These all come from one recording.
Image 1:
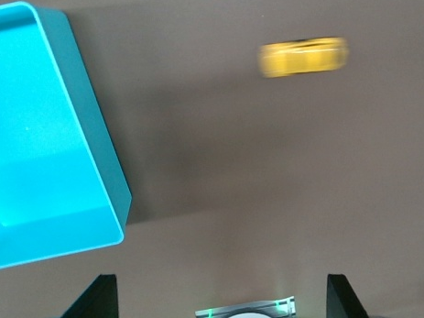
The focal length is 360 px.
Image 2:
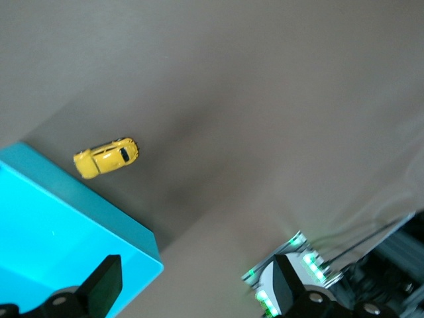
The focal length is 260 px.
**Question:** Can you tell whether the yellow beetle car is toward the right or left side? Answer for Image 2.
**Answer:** Left.

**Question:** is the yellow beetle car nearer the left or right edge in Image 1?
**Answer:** Right.

